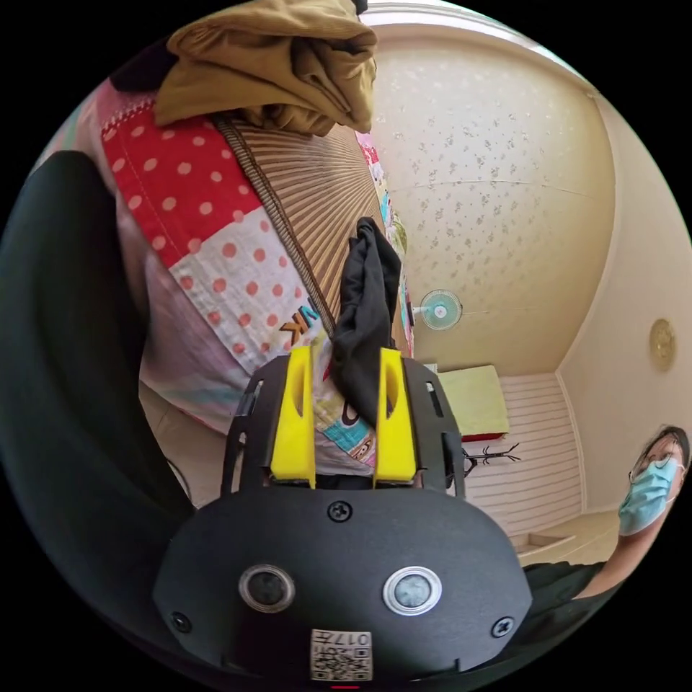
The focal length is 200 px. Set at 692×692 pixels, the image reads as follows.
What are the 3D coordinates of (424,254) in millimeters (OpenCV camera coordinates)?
(876, -1129, 2091)

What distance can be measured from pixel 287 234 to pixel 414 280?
2.472 meters

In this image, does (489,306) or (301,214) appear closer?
(301,214)

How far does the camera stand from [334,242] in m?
0.298

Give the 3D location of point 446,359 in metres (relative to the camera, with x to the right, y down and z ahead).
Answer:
(1.653, 0.099, 3.218)

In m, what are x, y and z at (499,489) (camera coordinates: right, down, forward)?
(2.313, 2.069, 2.181)

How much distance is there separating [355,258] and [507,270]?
2.615 m

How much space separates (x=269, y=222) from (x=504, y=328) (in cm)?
337.9

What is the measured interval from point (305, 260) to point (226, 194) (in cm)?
10.8

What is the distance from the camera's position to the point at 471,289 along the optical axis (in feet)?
7.368

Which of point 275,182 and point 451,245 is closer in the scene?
point 275,182

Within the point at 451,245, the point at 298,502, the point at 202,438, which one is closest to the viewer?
the point at 298,502

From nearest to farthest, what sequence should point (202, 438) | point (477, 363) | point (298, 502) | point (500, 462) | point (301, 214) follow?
point (298, 502) → point (301, 214) → point (202, 438) → point (500, 462) → point (477, 363)

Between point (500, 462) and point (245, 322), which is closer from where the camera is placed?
point (245, 322)

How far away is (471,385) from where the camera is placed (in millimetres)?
3015

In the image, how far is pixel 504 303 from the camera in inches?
88.44

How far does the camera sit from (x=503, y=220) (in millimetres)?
1543

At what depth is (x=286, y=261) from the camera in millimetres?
186

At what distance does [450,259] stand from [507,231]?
0.773m

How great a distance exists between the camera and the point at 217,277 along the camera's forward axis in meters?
0.139

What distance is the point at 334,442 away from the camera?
1.239ft

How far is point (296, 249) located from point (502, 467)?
12.423 feet

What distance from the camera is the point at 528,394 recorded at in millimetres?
2860
